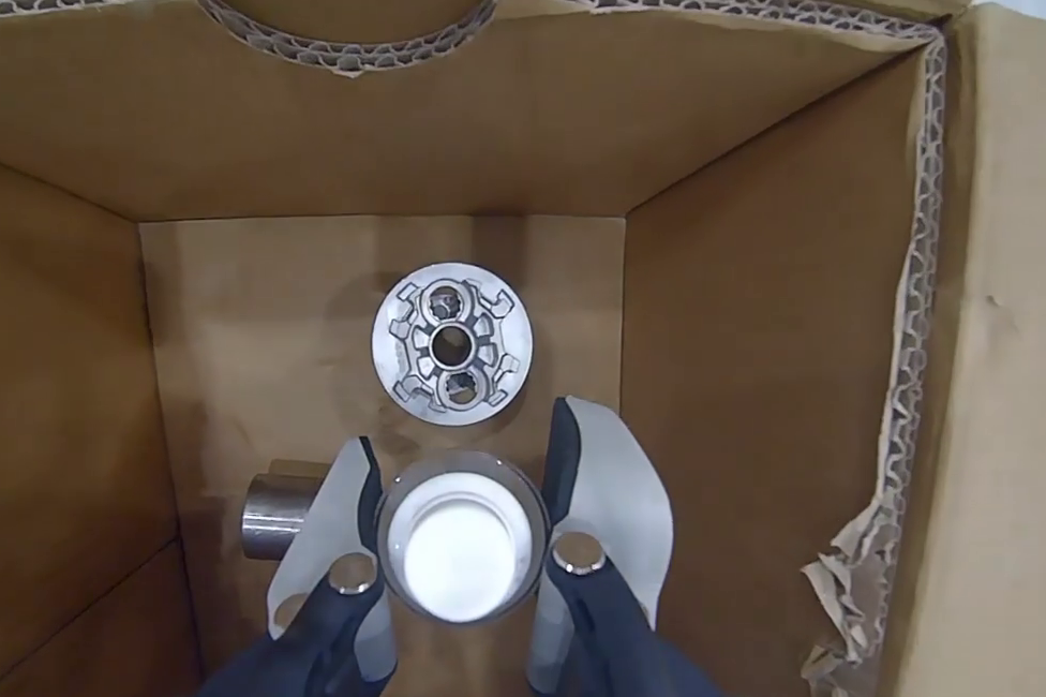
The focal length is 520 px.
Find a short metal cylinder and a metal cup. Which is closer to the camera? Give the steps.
Short metal cylinder: at (271, 519), depth: about 22.6 cm
Metal cup: at (457, 549), depth: about 10.2 cm
Comparison: 10.2 < 22.6
Closer to the camera: metal cup
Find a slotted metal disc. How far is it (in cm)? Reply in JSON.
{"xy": [452, 351], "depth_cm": 19.8}
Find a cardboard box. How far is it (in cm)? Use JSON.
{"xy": [1041, 389], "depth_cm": 10.4}
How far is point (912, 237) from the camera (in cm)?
10.0
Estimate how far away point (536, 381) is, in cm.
25.1
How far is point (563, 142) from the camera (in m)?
0.150
